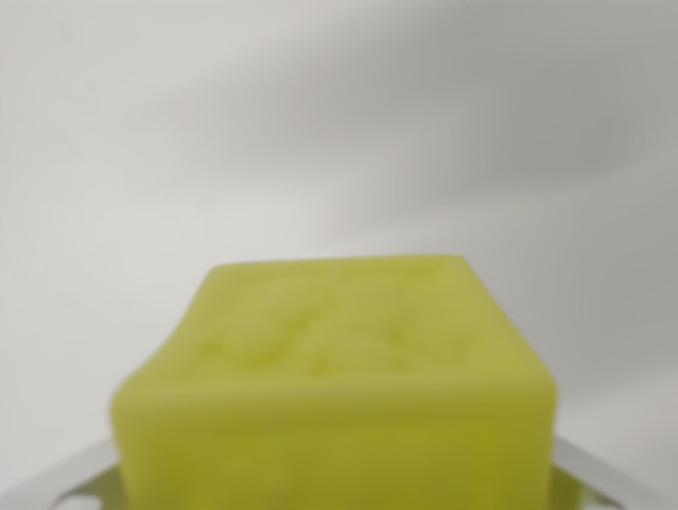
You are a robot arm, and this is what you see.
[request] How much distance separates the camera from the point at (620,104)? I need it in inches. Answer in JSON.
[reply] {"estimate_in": 9.3}
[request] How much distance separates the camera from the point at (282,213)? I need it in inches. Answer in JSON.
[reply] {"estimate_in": 10.0}
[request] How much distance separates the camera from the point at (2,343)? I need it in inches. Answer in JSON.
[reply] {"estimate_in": 11.0}
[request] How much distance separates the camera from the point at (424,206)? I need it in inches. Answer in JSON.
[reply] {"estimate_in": 9.9}
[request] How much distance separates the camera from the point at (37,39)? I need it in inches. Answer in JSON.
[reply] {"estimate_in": 9.2}
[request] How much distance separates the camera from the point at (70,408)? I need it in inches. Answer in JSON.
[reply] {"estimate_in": 11.4}
